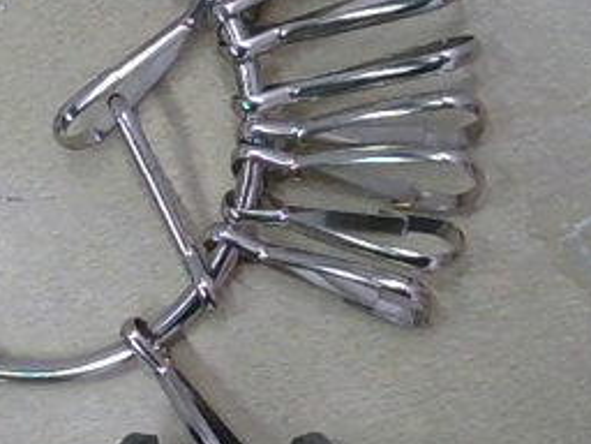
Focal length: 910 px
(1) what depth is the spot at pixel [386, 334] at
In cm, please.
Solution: 15.0
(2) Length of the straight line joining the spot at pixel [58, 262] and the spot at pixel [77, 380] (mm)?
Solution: 21
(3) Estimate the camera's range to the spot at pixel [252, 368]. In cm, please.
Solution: 15.2
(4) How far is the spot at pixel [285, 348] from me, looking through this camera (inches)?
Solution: 6.0
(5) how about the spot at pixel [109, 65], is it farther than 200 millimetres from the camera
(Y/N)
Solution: N.
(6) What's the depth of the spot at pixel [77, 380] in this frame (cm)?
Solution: 15.6
